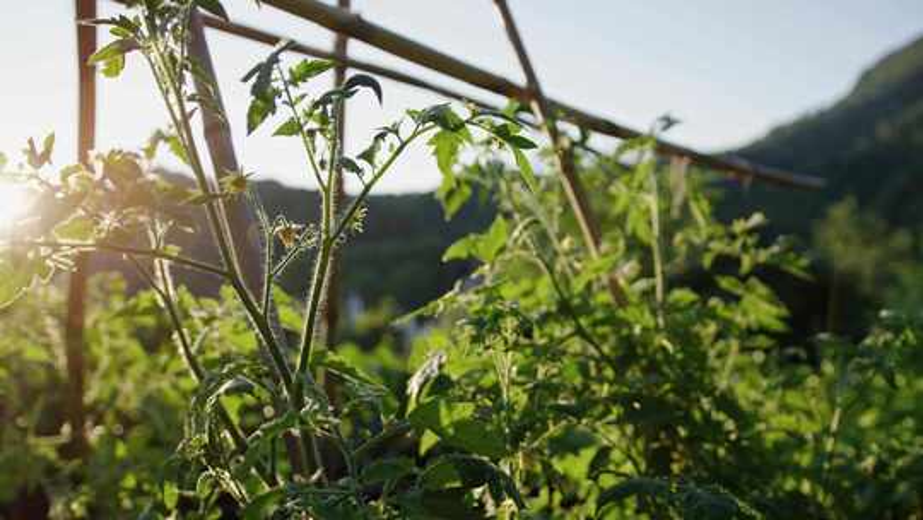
depth of the horizontal bamboo pole at (346, 60) - 2.84 meters
the dry bamboo cane at (235, 206) distance to camera - 2.61 meters
the dry bamboo cane at (235, 206) real width - 0.03 meters
